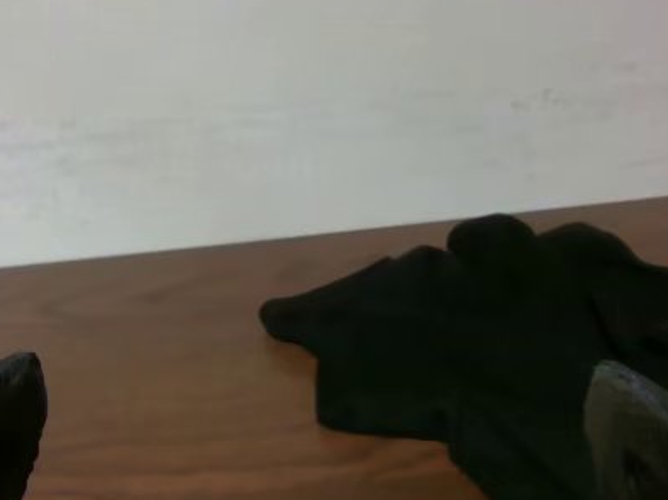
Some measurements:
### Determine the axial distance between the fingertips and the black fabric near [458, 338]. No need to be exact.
26 centimetres

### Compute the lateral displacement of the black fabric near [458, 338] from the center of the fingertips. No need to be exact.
right by 10 centimetres

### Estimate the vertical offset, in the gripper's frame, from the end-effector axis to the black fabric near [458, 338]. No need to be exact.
down by 19 centimetres

